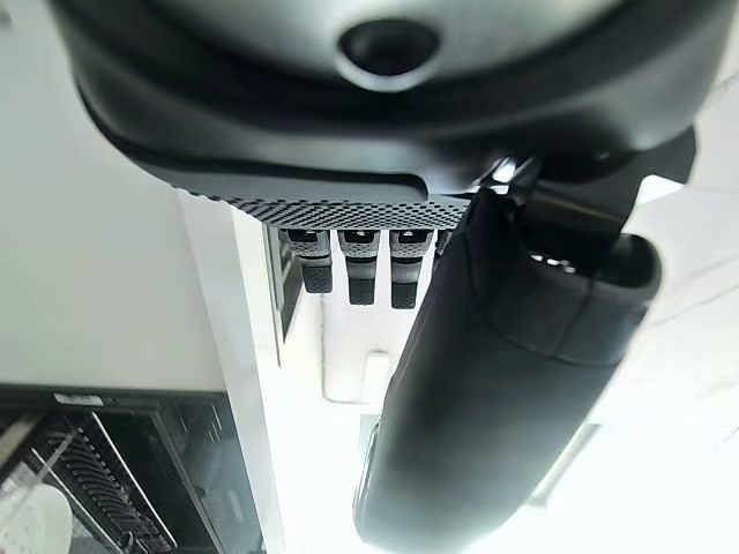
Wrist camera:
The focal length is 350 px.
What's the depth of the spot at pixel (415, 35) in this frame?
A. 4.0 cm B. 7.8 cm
A
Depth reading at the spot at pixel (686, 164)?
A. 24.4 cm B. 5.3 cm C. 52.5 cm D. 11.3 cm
B
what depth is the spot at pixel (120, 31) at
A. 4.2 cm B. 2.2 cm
A
